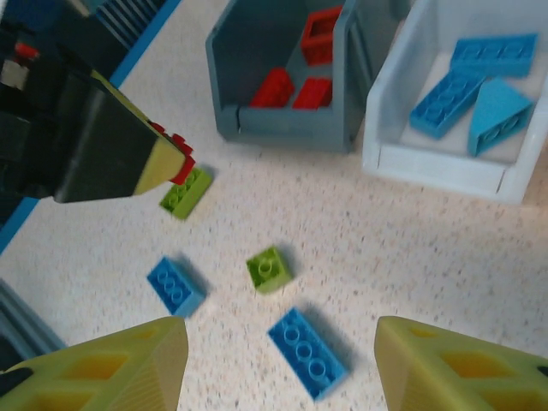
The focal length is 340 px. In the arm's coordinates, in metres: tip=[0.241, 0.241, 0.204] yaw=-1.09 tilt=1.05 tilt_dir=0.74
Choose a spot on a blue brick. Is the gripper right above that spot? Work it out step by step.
Blue brick: at (312, 361)
Where the gripper would land: (387, 378)
Error right in the image ≈ -0.049 m
Error up in the image ≈ 0.012 m
Image right, in the arm's axes = (cos(yaw), sin(yaw)) = (cos(-1.09), sin(-1.09)) = (0.462, -0.887)
Image up, in the arm's axes = (-sin(yaw), cos(yaw)) = (0.887, 0.462)
Move = error right × image right + error up × image up = -0.049 × (0.462, -0.887) + 0.012 × (0.887, 0.462) = (-0.012, 0.049) m
New position = tip + move = (0.241, 0.241) + (-0.012, 0.049) = (0.229, 0.290) m
Distance to move = √((-0.012)² + 0.049²) = 0.050 m
Lined up (within 0.02 m)? 0.050 ≥ 0.02, so no
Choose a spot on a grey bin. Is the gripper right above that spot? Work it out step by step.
Grey bin: at (253, 38)
Where the gripper would land: (387, 378)
Error right in the image ≈ -0.077 m
Error up in the image ≈ 0.346 m
Image right, in the arm's axes = (cos(yaw), sin(yaw)) = (cos(-1.09), sin(-1.09)) = (0.462, -0.887)
Image up, in the arm's axes = (-sin(yaw), cos(yaw)) = (0.887, 0.462)
Move = error right × image right + error up × image up = -0.077 × (0.462, -0.887) + 0.346 × (0.887, 0.462) = (0.271, 0.228) m
New position = tip + move = (0.241, 0.241) + (0.271, 0.228) = (0.512, 0.469) m
Distance to move = √(0.271² + 0.228²) = 0.354 m
Lined up (within 0.02 m)? 0.354 ≥ 0.02, so no
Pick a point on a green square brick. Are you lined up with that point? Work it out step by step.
Green square brick: at (269, 271)
Where the gripper would land: (387, 378)
Error right in the image ≈ -0.084 m
Error up in the image ≈ 0.087 m
Image right, in the arm's axes = (cos(yaw), sin(yaw)) = (cos(-1.09), sin(-1.09)) = (0.462, -0.887)
Image up, in the arm's axes = (-sin(yaw), cos(yaw)) = (0.887, 0.462)
Move = error right × image right + error up × image up = -0.084 × (0.462, -0.887) + 0.087 × (0.887, 0.462) = (0.038, 0.115) m
New position = tip + move = (0.241, 0.241) + (0.038, 0.115) = (0.279, 0.356) m
Distance to move = √(0.038² + 0.115²) = 0.121 m
Lined up (within 0.02 m)? 0.121 ≥ 0.02, so no
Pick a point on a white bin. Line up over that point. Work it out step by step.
White bin: at (398, 151)
Where the gripper would land: (387, 378)
Error right in the image ≈ 0.043 m
Error up in the image ≈ 0.160 m
Image right, in the arm's axes = (cos(yaw), sin(yaw)) = (cos(-1.09), sin(-1.09)) = (0.462, -0.887)
Image up, in the arm's axes = (-sin(yaw), cos(yaw)) = (0.887, 0.462)
Move = error right × image right + error up × image up = 0.043 × (0.462, -0.887) + 0.160 × (0.887, 0.462) = (0.162, 0.036) m
New position = tip + move = (0.241, 0.241) + (0.162, 0.036) = (0.403, 0.277) m
Distance to move = √(0.162² + 0.036²) = 0.166 m
Lined up before the move (within 0.02 m)? 0.166 ≥ 0.02, so no
